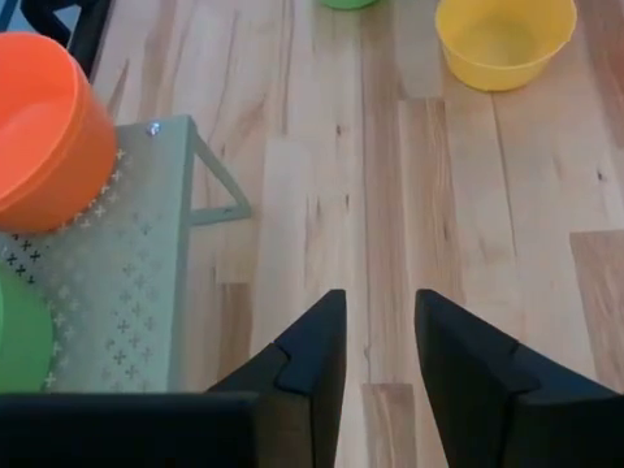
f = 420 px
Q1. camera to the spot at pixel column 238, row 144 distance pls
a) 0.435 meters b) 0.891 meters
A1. a) 0.435 meters

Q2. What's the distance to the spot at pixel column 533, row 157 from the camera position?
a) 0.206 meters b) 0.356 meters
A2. b) 0.356 meters

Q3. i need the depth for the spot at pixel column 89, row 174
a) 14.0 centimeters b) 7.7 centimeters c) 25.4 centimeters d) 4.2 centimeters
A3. c) 25.4 centimeters

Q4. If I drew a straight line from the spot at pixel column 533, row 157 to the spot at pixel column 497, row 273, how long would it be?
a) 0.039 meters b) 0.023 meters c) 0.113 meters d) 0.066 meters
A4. c) 0.113 meters

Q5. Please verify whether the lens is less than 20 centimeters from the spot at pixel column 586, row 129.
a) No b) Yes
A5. a) No

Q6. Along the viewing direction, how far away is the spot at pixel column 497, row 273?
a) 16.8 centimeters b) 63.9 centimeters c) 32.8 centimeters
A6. c) 32.8 centimeters

